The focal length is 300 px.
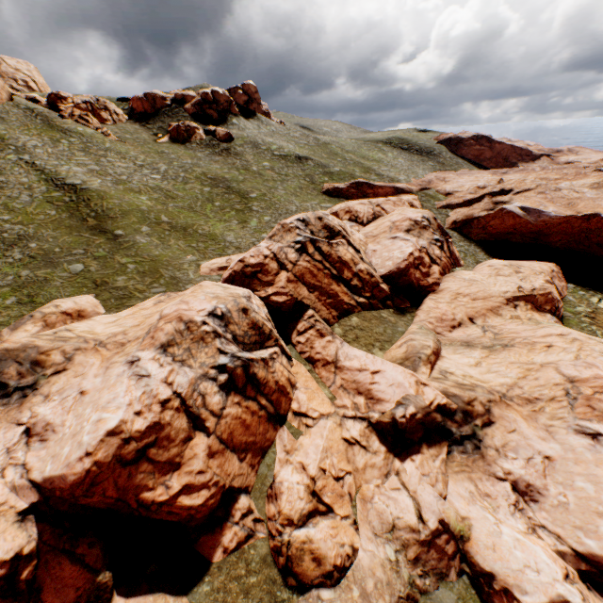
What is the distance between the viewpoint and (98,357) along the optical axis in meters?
19.2

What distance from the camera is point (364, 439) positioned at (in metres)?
20.1

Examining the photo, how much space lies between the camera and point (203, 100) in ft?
212

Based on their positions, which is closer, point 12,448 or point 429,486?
point 12,448

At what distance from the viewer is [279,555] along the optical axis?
1517 centimetres

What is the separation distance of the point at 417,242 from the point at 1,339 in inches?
1506

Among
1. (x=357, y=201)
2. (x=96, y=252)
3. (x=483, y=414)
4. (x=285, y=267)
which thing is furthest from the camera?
(x=357, y=201)

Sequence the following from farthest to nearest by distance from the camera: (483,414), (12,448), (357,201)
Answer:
(357,201)
(483,414)
(12,448)

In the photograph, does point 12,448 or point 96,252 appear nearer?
point 12,448

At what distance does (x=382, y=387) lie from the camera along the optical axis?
22141 millimetres

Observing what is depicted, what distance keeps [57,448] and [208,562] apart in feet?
30.2

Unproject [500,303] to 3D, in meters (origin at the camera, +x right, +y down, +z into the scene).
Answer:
(20.70, 0.24, 31.31)

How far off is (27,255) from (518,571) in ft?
139

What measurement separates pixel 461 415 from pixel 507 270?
2310 cm

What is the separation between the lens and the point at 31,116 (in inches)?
1847

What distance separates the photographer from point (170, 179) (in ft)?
154

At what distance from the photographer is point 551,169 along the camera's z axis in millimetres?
64938

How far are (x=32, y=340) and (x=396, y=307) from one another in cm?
3037

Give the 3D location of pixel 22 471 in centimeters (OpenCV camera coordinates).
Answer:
(-1280, 779, 1381)

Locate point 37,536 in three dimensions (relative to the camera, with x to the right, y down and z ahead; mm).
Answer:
(-10875, 9673, 12406)

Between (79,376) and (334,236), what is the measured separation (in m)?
24.9

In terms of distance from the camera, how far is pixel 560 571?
14570 mm
